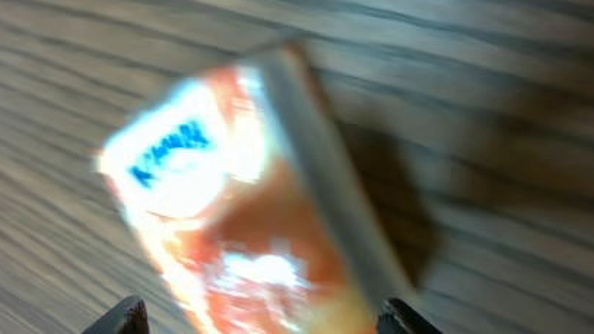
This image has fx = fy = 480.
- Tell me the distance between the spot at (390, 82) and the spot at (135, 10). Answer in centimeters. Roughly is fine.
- 7 cm
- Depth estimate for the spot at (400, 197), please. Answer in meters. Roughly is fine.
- 0.12 m
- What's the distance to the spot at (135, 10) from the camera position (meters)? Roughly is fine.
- 0.12 m
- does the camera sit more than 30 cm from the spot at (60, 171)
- no
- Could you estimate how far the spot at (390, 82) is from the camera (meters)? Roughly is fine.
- 0.11 m
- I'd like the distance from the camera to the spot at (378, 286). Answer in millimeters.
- 108 mm
